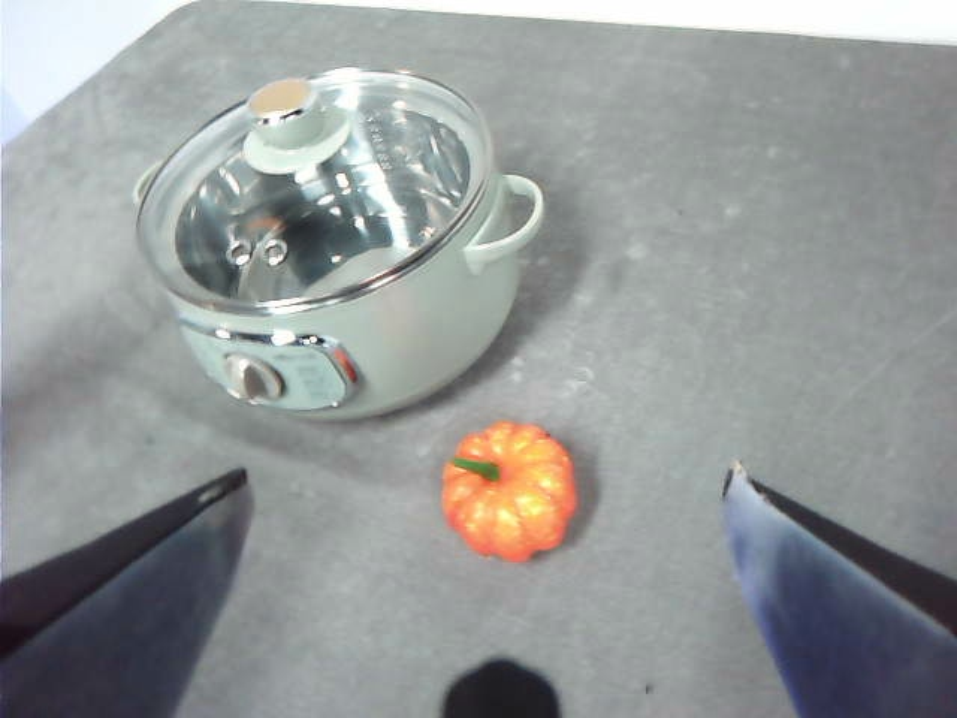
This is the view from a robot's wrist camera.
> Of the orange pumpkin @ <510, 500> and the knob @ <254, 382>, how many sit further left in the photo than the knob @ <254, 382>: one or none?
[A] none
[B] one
A
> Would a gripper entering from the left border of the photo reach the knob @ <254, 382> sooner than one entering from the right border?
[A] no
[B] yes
B
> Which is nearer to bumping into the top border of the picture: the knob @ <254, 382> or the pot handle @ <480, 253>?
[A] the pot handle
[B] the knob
A
